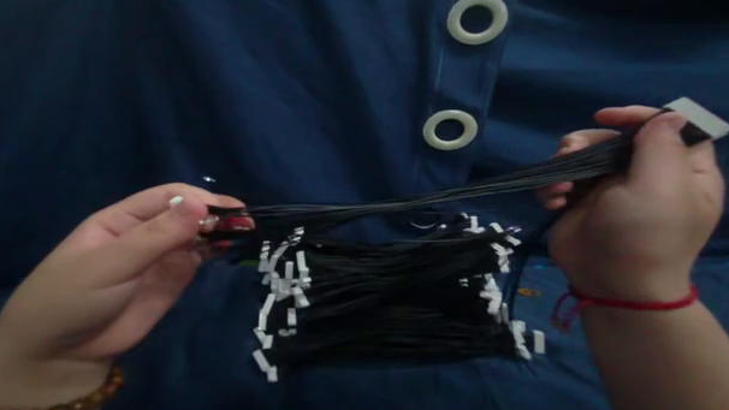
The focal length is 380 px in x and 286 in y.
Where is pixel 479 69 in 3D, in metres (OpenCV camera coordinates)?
(0.145, -0.231, 0.485)

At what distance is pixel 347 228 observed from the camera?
0.611 m

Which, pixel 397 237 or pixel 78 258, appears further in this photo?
pixel 397 237

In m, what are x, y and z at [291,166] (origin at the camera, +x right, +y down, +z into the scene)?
(-0.104, -0.073, 0.532)

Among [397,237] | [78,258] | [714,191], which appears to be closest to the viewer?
[78,258]

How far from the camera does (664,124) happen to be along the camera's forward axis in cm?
19.0

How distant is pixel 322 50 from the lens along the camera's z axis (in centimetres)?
46.0

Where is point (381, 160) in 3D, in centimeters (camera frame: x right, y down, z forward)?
(2.3, -8.4, 54.0)

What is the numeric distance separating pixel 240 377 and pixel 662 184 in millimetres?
419

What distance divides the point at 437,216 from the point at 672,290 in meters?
0.416

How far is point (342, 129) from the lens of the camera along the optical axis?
511 mm

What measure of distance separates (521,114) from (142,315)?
523 mm

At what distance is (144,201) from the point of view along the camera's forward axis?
17.8 centimetres

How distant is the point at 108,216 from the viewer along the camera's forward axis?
176 millimetres

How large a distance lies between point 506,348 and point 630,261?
284 millimetres

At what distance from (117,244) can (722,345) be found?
0.274 m

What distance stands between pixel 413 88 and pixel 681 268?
396 mm

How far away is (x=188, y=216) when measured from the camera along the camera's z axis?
157 millimetres

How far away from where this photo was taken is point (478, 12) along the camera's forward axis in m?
0.455

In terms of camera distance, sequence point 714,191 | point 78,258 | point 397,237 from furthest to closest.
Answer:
point 397,237
point 714,191
point 78,258

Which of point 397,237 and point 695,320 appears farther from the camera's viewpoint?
point 397,237

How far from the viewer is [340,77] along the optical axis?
1.568ft
